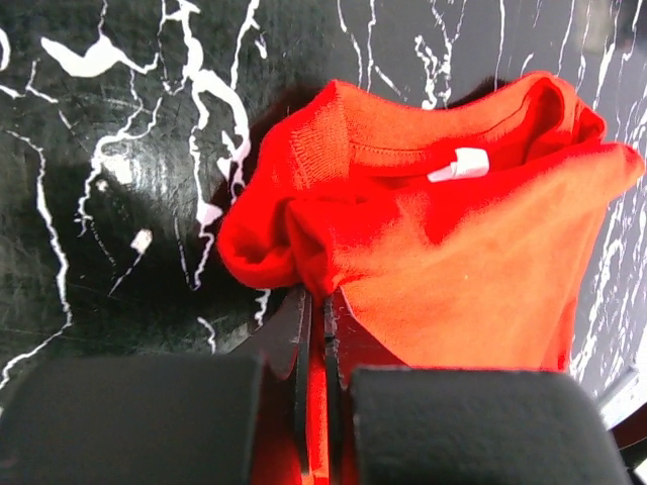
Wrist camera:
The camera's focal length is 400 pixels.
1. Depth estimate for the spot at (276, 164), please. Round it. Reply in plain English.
Looking through the camera, the spot at (276, 164) is about 12 cm away.
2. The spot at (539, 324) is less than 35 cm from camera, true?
yep
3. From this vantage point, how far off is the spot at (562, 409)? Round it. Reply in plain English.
The spot at (562, 409) sits 3 cm from the camera.
